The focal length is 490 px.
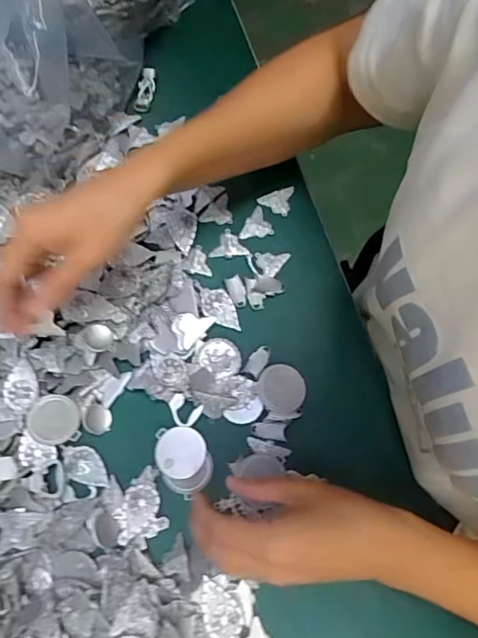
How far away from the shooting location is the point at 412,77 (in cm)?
28.0

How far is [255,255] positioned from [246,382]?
0.116 metres

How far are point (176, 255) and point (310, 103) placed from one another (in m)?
0.170

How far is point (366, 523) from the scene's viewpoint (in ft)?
0.988

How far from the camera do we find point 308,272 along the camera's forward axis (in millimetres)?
440

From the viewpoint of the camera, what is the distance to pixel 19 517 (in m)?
0.375

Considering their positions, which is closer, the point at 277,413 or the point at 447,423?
the point at 447,423

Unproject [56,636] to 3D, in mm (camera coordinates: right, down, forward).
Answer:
(-130, 226, 349)

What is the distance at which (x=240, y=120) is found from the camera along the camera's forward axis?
35.4cm

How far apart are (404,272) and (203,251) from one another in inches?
8.79

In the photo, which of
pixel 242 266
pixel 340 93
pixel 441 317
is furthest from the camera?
pixel 242 266

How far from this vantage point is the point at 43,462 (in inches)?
15.49

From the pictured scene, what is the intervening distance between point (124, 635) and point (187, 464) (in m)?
0.124

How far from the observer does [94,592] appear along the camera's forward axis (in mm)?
362

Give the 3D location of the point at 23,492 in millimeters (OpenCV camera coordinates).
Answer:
(-167, 135, 381)

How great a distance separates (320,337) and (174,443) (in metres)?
0.153

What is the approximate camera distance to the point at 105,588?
1.201ft

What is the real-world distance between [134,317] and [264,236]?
5.46 inches

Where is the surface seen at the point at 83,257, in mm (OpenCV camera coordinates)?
(-100, -39, 315)

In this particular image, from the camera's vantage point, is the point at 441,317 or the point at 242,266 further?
the point at 242,266

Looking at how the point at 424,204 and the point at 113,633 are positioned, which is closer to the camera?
the point at 424,204

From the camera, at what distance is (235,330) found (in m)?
0.427

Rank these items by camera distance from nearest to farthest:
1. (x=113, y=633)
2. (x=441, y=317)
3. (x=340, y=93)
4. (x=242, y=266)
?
(x=441, y=317) → (x=113, y=633) → (x=340, y=93) → (x=242, y=266)
